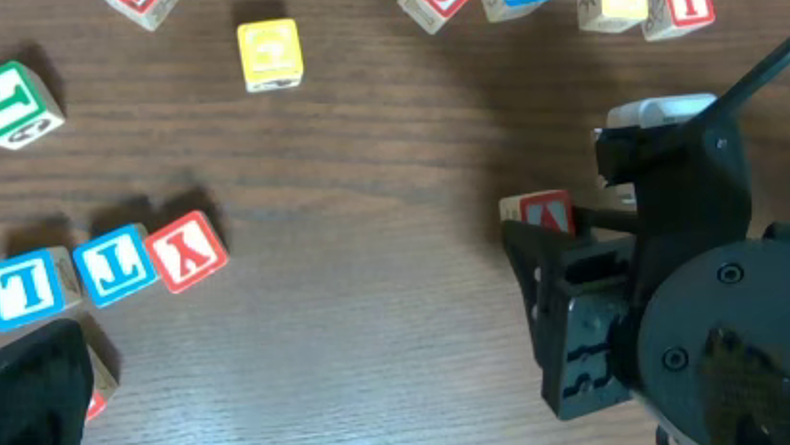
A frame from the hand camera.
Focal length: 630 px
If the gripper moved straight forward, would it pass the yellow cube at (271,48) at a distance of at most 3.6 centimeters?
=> No.
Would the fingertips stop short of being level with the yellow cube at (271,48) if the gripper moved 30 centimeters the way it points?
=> No.
